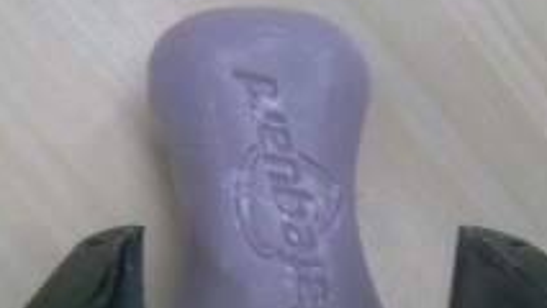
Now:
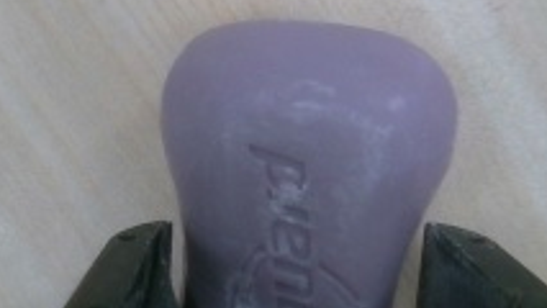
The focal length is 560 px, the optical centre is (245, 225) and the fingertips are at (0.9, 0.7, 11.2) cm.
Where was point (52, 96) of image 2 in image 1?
[37, 106]
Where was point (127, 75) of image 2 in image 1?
[102, 85]
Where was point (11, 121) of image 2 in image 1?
out of view
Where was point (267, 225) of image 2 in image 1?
[254, 129]
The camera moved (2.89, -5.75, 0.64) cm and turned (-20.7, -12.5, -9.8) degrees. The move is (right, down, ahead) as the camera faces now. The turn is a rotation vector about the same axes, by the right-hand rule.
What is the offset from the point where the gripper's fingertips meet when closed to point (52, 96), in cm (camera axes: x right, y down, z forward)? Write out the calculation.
In image 1: (37, 106)
Lens distortion: small
Without the rotation = (37, 106) rotated by (20.7, 12.5, 9.8) degrees = (189, -149)
Disparity in y = -149 - 96 = -245 px
Pixels from centre = -149 - 225 = -374 px
Depth = (focal length * move down - pixels from centre * move ahead) / disparity = (560 * (-5.75) - (-374) * 0.64) / (-245) = (-3220 - (-239.36)) / (-245) = -2980.64 / (-245) = 12.2 cm
Right of the camera = (x - centre x) * depth / focal length = (52 - 245) * 12.2 / 560 = -4.2 cm
Down from the camera = (y - centre y) * depth / focal length = (96 - 225) * 12.2 / 560 = -2.8 cm
Offset = (right, down, depth) - fingertips = (-4.2, -2.8, 12.2) - (0.9, 0.7, 11.2) = (-5.1, -3.5, 1.0) cm
If I closed now, would that point be between the fingertips? no
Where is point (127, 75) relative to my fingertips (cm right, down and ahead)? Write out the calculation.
In image 1: (102, 85)
Lens distortion: small
Without the rotation = (102, 85) rotated by (20.7, 12.5, 9.8) degrees = (262, -171)
Disparity in y = -171 - 75 = -246 px
Pixels from centre = -171 - 225 = -396 px
Depth = (focal length * move down - pixels from centre * move ahead) / disparity = (560 * (-5.75) - (-396) * 0.64) / (-246) = (-3220 - (-253.44)) / (-246) = -2966.56 / (-246) = 12.1 cm
Right of the camera = (x - centre x) * depth / focal length = (127 - 245) * 12.1 / 560 = -2.5 cm
Down from the camera = (y - centre y) * depth / focal length = (75 - 225) * 12.1 / 560 = -3.2 cm
Offset = (right, down, depth) - fingertips = (-2.5, -3.2, 12.1) - (0.9, 0.7, 11.2) = (-3.4, -3.9, 0.9) cm
If I closed now, would that point be between the fingertips? no
